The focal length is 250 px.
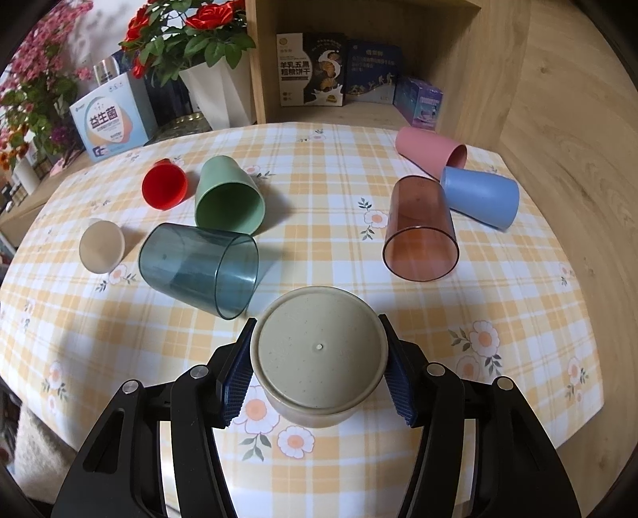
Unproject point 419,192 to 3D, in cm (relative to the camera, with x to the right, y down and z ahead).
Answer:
(9.9, -6.8, 21.1)

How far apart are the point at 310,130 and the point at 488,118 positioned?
401 mm

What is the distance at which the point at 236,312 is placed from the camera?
196 millimetres

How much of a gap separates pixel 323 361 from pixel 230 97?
513 millimetres

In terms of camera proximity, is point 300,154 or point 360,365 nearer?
point 360,365

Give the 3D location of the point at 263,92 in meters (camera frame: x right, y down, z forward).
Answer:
(-0.099, -0.329, 0.381)

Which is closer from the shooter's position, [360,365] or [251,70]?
[360,365]

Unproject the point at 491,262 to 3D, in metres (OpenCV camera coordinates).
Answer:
(0.211, -0.002, 0.241)

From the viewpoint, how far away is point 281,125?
422 millimetres

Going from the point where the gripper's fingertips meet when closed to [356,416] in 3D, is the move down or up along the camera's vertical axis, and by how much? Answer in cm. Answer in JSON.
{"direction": "down", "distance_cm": 7.7}

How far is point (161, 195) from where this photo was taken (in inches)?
11.22

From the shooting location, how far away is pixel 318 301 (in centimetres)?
10.1

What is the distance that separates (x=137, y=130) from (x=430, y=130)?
2.578ft

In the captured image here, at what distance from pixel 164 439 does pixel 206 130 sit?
61.9cm

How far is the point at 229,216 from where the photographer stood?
264 millimetres

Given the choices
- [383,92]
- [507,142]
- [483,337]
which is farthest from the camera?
[383,92]

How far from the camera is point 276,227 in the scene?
0.873ft

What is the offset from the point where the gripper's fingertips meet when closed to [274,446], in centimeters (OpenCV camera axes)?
(-3.1, 9.6, 1.3)

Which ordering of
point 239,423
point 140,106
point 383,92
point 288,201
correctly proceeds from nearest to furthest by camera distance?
point 239,423
point 288,201
point 140,106
point 383,92

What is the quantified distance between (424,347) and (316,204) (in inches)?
7.75

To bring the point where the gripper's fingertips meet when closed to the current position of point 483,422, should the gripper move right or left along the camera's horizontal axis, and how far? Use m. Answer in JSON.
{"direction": "right", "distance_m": 0.054}

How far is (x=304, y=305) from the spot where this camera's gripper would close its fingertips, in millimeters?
36

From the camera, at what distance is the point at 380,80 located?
556 mm

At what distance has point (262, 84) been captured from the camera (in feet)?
1.192

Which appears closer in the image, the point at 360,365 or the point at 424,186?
the point at 360,365

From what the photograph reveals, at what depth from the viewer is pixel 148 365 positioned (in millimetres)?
171

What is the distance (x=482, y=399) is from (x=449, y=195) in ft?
0.879
